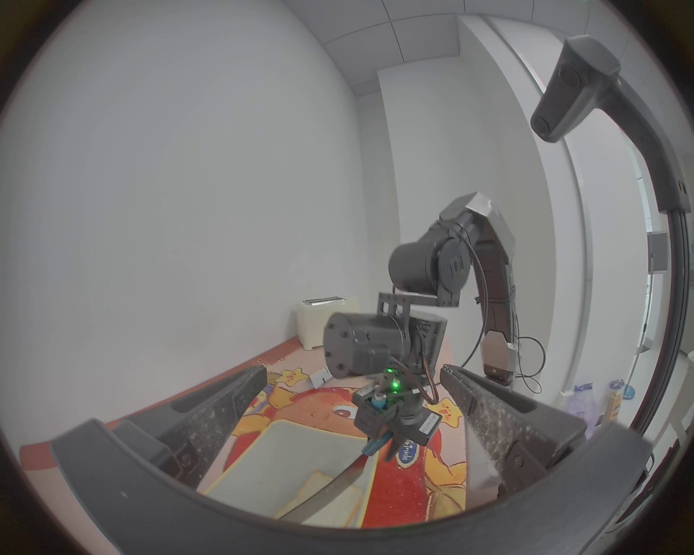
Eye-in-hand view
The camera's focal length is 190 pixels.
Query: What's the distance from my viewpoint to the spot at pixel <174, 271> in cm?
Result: ~35.4 cm
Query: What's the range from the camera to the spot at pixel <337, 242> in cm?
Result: ~108.4 cm
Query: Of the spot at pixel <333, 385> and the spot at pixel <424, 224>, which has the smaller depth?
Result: The spot at pixel <333, 385>
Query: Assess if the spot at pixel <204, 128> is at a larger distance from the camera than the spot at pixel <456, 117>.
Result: No
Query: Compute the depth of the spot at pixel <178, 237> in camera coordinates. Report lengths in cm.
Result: ~36.1 cm
